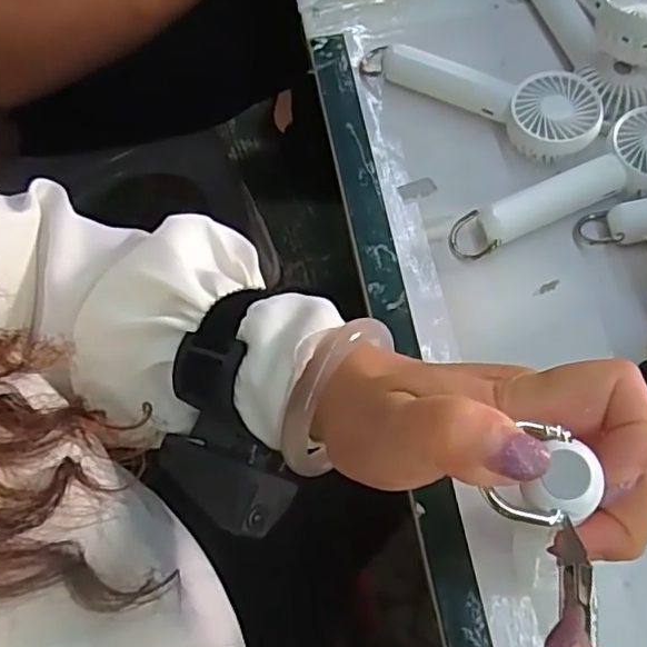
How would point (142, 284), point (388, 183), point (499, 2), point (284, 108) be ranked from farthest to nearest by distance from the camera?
1. point (284, 108)
2. point (499, 2)
3. point (388, 183)
4. point (142, 284)

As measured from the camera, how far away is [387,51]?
17.13 inches

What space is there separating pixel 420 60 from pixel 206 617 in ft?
1.154

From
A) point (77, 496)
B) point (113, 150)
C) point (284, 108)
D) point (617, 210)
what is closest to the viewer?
point (77, 496)

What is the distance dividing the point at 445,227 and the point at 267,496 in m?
0.198

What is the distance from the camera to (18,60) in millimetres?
509

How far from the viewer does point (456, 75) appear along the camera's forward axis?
41.4cm

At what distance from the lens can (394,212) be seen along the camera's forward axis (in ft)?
1.308

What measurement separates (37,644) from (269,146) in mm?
1237

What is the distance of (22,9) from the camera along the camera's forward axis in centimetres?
48.4

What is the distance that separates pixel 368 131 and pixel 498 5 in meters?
0.155

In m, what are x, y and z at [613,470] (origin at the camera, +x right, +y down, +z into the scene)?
(0.086, 0.043, 0.181)

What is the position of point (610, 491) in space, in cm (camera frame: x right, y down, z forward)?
(8.5, 5.0, 18.1)

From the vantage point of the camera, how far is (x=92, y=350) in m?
0.300

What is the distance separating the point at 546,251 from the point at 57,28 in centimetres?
38.4

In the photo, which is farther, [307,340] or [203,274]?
[203,274]

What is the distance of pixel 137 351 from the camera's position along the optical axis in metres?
0.300

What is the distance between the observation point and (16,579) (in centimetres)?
20.4

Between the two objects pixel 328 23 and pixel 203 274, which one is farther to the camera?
pixel 328 23

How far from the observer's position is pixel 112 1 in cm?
48.7

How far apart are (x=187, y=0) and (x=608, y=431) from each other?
469mm

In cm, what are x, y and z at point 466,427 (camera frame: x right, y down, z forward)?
(4.0, 2.9, 17.6)

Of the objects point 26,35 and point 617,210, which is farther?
point 26,35
